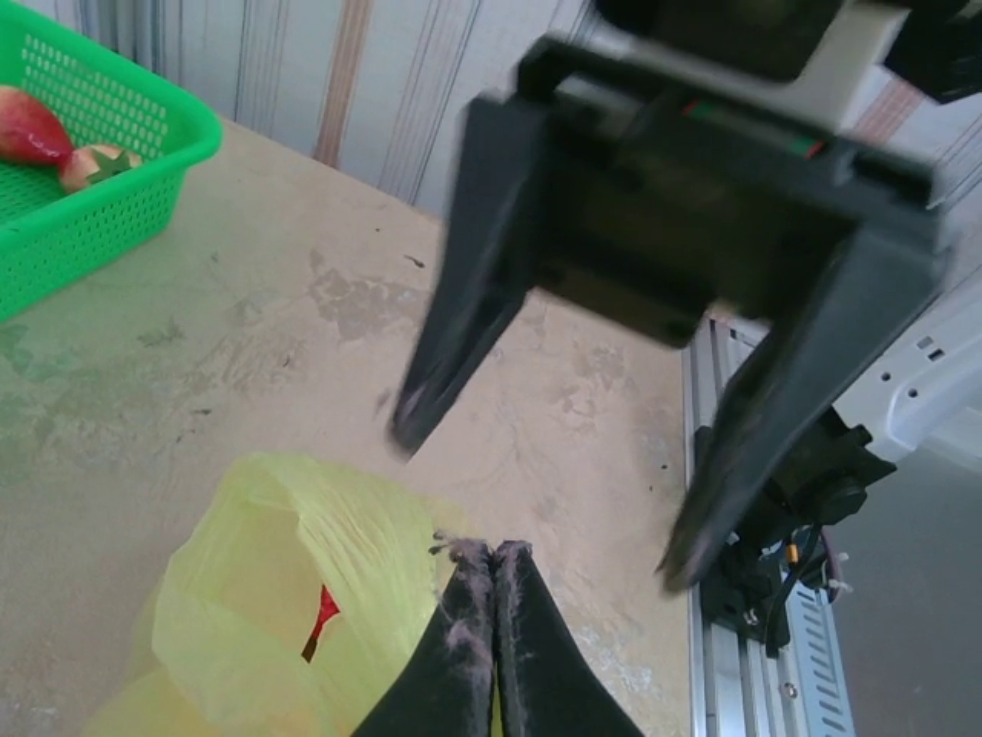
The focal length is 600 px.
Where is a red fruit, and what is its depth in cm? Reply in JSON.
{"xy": [32, 134], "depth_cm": 47.0}
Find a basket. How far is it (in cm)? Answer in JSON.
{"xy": [59, 237], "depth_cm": 37.5}
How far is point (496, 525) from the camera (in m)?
0.43
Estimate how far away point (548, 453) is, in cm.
49.3
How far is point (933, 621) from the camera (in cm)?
52.3
